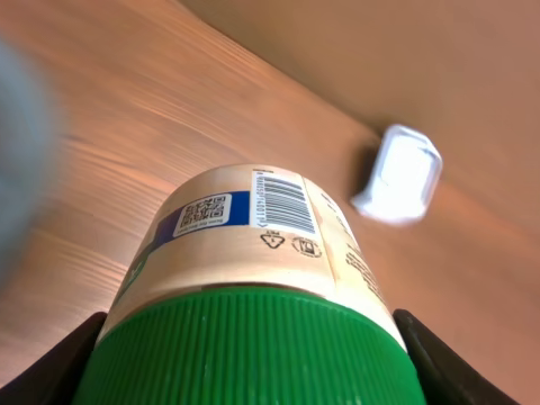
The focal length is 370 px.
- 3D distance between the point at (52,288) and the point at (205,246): 419 millimeters
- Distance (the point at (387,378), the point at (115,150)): 471 millimeters
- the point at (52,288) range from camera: 408 millimeters
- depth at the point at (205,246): 78 millimeters
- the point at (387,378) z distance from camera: 64 millimeters
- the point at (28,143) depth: 423 millimeters
